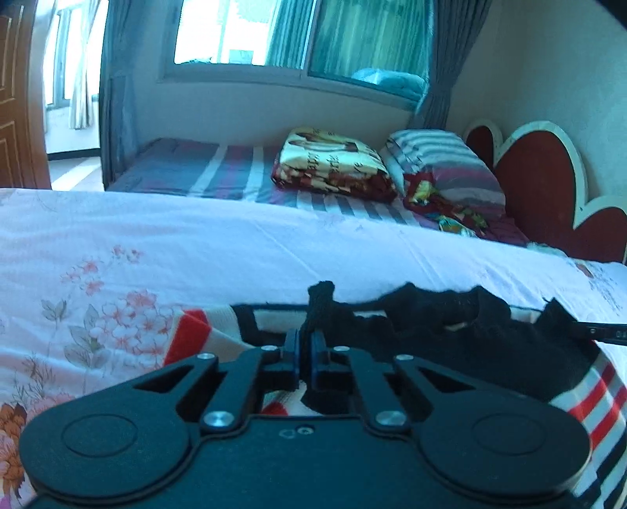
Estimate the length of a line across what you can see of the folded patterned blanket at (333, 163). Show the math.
Real span: about 46.4 cm
Edges: (277, 155), (388, 171)
Span in the image = sqrt((388 - 277)^2 + (171 - 155)^2) = 112 px
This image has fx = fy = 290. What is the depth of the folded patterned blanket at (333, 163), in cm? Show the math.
Distance = focal length * real span / span in the image = 290 * 46.4 / 112 = 120.1 cm
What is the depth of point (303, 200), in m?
1.08
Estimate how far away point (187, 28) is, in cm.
133.0
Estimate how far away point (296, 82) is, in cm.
148.3
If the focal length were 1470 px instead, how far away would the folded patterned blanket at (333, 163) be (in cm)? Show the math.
Distance = focal length * real span / span in the image = 1470 * 46.4 / 112 = 609.0 cm
